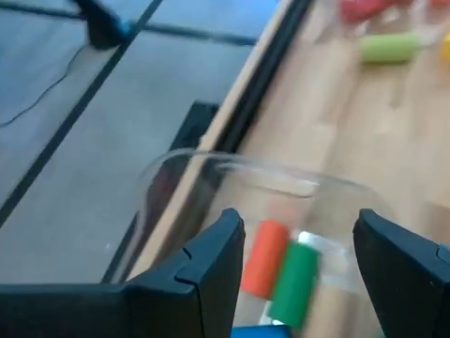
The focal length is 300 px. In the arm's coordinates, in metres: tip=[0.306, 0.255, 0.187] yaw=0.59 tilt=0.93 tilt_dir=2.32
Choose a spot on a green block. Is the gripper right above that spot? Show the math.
Green block: at (295, 275)
Where the gripper would land: (326, 296)
Error right in the picture: about -0.022 m
Error up in the picture: about 0.016 m
Picture right, in the arm's axes = (cos(yaw), sin(yaw)) = (cos(0.59), sin(0.59)) = (0.831, 0.556)
Picture up, in the arm's axes = (-sin(yaw), cos(yaw)) = (-0.556, 0.831)
Move = error right * picture right + error up * picture up = -0.022 * (0.831, 0.556) + 0.016 * (-0.556, 0.831) = (-0.027, 0.001) m
Goal = tip + move = (0.306, 0.255) + (-0.027, 0.001) = (0.279, 0.256) m
Distance to move = sqrt((-0.027)^2 + 0.001^2) = 0.027 m
Lined up (within 0.02 m)? 0.027 >= 0.02, so no
